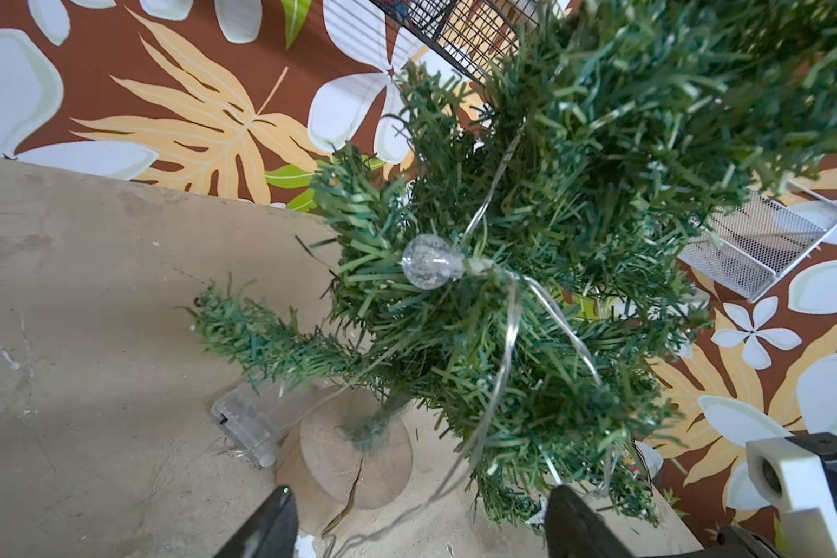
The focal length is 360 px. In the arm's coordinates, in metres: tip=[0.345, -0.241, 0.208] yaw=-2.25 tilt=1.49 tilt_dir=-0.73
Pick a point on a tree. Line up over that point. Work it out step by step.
Tree: at (676, 94)
Going straight down, the gripper lands: below the picture
Offset right in the picture ≈ 0.019 m
Offset up in the picture ≈ 0.068 m
Picture right, in the arm's axes = (cos(yaw), sin(yaw)) = (cos(-2.25), sin(-2.25)) = (-0.628, -0.778)
Picture up, in the arm's axes = (-sin(yaw), cos(yaw)) = (0.778, -0.628)
Move = offset right · picture right + offset up · picture up = 0.019 · (-0.628, -0.778) + 0.068 · (0.778, -0.628) = (0.041, -0.057) m
New position = tip + move = (0.345, -0.241) + (0.041, -0.057) = (0.386, -0.298) m
Distance to move = √(0.041² + (-0.057)²) = 0.070 m
Lined up before the move (within 0.02 m)? 0.070 ≥ 0.02, so no
